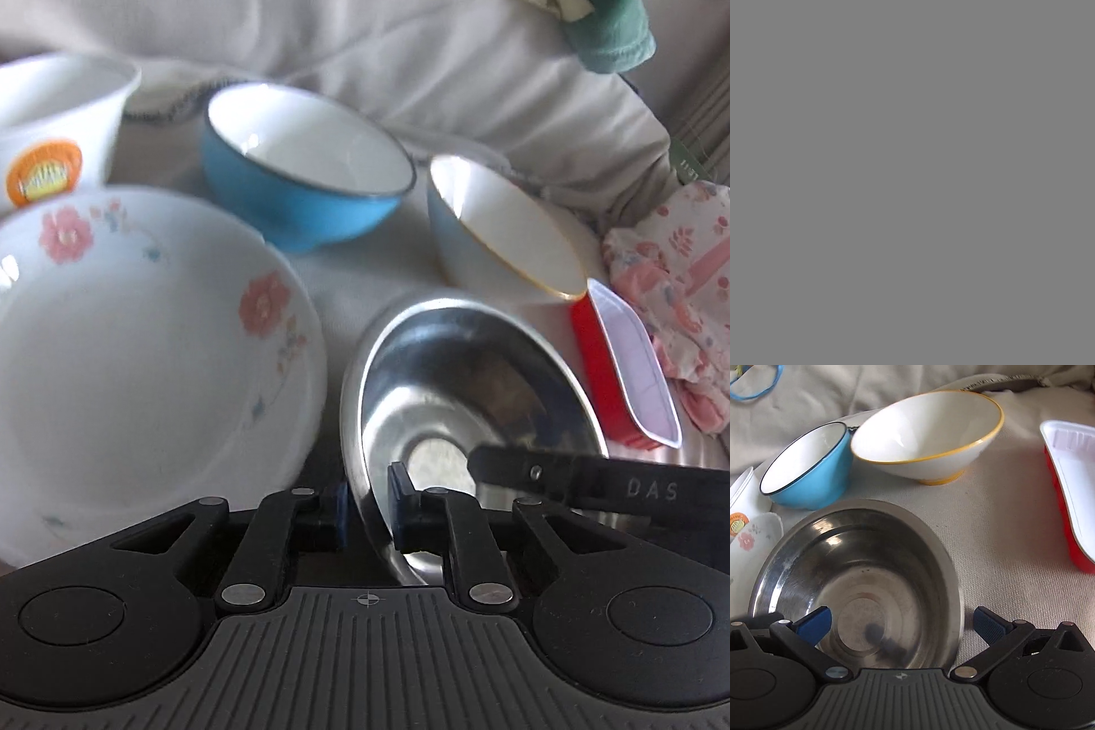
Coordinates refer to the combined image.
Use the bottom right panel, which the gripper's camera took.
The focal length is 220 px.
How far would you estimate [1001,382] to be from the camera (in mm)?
301

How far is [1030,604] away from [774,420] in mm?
584

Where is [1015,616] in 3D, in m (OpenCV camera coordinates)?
(0.076, 0.050, 0.142)

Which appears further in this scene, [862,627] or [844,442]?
[844,442]

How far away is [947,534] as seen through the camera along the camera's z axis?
19.3 cm

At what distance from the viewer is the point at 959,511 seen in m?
0.202

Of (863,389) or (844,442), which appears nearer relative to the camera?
(844,442)

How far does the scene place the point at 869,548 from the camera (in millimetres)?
153

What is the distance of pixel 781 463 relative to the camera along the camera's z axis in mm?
272

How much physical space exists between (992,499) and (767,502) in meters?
0.357

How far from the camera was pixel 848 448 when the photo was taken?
22.9 cm

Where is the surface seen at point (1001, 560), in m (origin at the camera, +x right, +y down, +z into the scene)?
(0.072, 0.010, 0.166)

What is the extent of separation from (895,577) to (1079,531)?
135mm

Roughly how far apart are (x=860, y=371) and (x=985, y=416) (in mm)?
323

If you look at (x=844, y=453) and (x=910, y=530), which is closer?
(x=910, y=530)

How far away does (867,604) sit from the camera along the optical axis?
0.504 feet

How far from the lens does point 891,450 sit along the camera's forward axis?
0.232m
